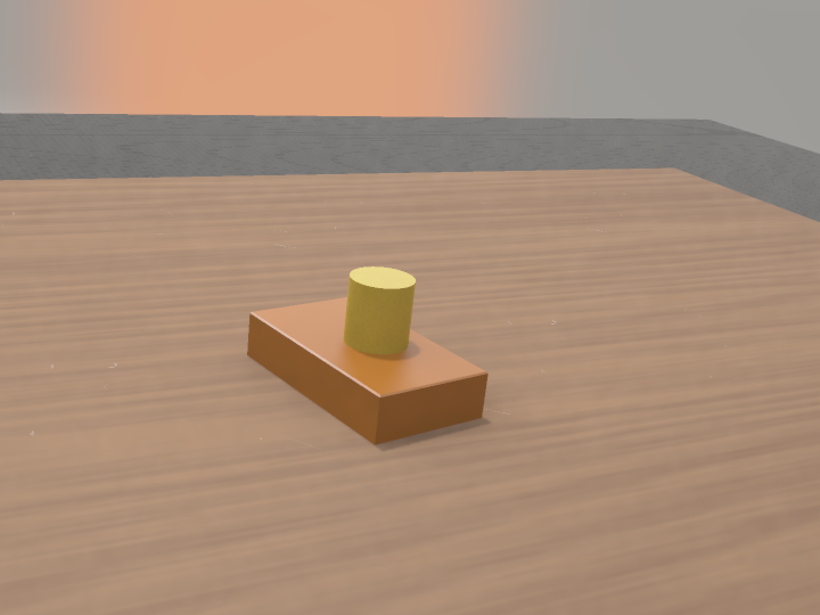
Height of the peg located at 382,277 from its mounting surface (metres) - 0.021 metres
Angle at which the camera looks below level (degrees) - 20°
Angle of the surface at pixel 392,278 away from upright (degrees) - 90°
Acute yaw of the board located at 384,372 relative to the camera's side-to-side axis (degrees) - 52°
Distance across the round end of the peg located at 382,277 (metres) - 0.020 metres
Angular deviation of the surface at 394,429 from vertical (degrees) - 0°
